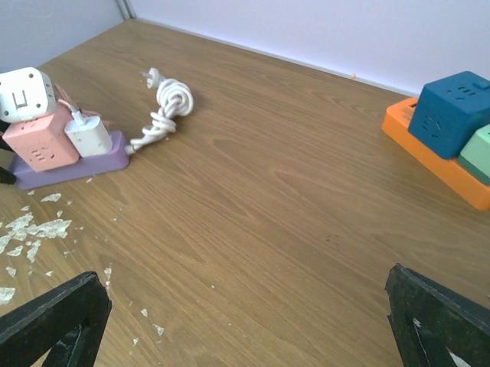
### First claim: the cube @ column 453, row 106 is nearer the camera than the purple USB strip @ column 116, row 160. Second claim: the purple USB strip @ column 116, row 160 is nearer the camera than the cube @ column 453, row 106. Which is true, the first claim or the second claim?
(a) the first claim
(b) the second claim
a

### Suppose both were swapped for identical balls at the same spots. Which ball would appear tinier, the cube @ column 453, row 106 or the purple USB strip @ column 116, row 160?
(a) the cube
(b) the purple USB strip
b

### Which of the purple USB strip @ column 116, row 160 or the white plug @ column 27, row 99 sits with a smaller gap to the image's upper border?
(a) the white plug
(b) the purple USB strip
a

### If the image were flipped only top to bottom, which side of the cube @ column 453, row 106 would the white plug @ column 27, row 99 be on, right or left?
(a) left
(b) right
a

### If you sort the white plug @ column 27, row 99 and the purple USB strip @ column 116, row 160 by x ascending, which is at index 0, the purple USB strip @ column 116, row 160 or the white plug @ column 27, row 99?
(a) the white plug
(b) the purple USB strip
a

### Sweeping your eyes left to right across the picture, which one do you see second, the cube @ column 453, row 106 or the purple USB strip @ column 116, row 160?
(a) the cube
(b) the purple USB strip
a

